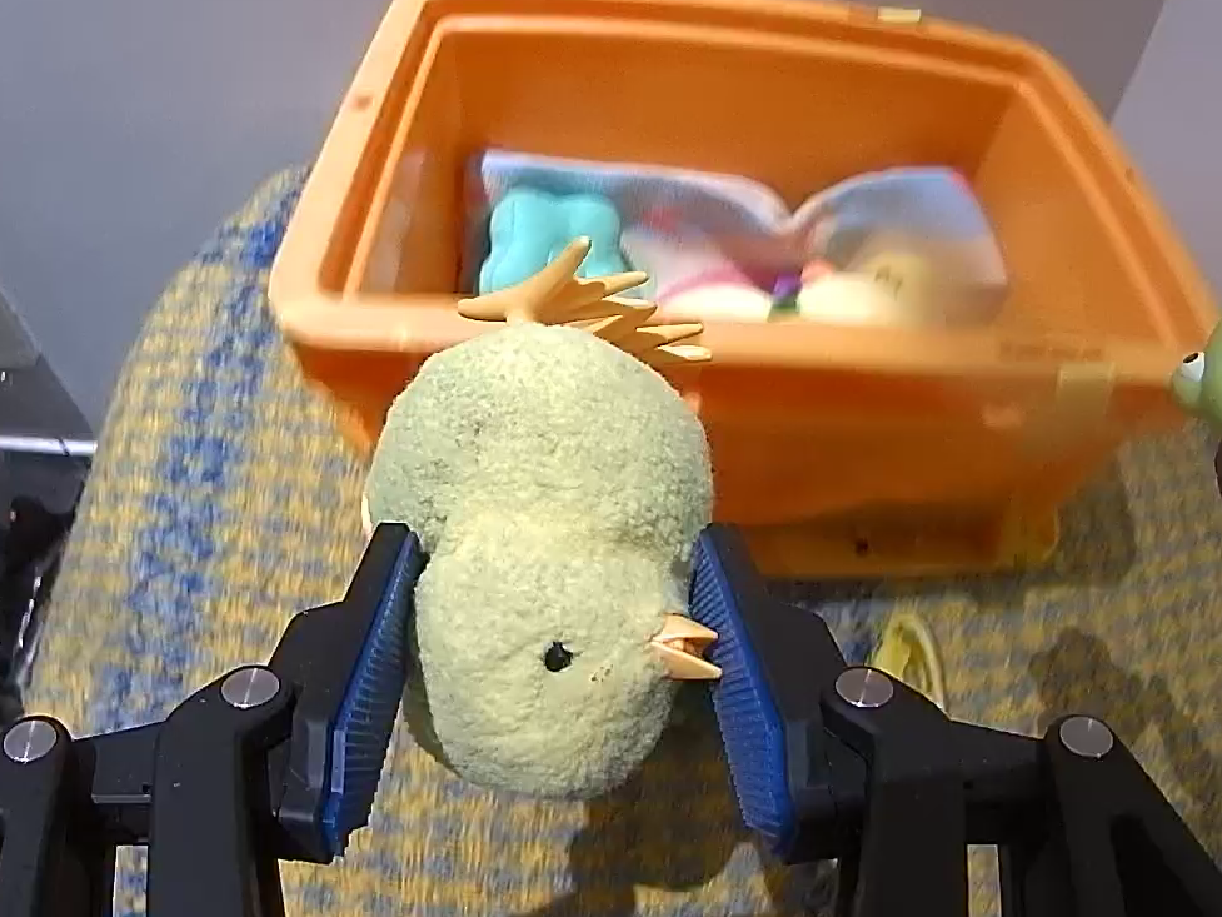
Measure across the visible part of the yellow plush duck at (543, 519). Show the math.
Actual size ≈ 4.3 cm
Edges: (406, 525), (708, 514)
Size in pixels = √((708 − 406)² + (525 − 514)²) = 302 px
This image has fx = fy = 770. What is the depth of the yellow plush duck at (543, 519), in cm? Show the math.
Depth = focal length × actual size ÷ size in pixels = 770 × 4.3 ÷ 302 = 11.0 cm
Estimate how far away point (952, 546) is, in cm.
27.6
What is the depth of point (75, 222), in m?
0.51
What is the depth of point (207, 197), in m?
0.49
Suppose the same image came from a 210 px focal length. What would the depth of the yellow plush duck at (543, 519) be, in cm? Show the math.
Depth = focal length × actual size ÷ size in pixels = 210 × 4.3 ÷ 302 = 3.0 cm
